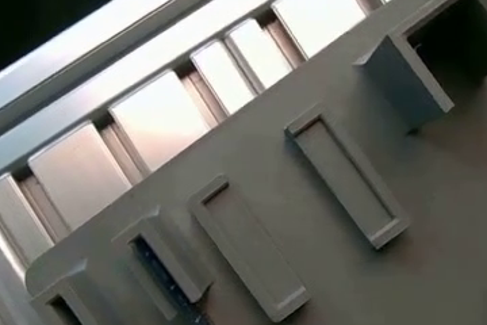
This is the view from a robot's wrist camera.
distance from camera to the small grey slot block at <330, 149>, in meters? Measured from the camera, the small grey slot block at <330, 149> is 0.203 m away.
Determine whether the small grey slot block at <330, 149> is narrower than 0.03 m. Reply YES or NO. YES
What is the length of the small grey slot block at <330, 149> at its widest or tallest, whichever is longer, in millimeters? Measured end to end, the small grey slot block at <330, 149> is approximately 57 mm.
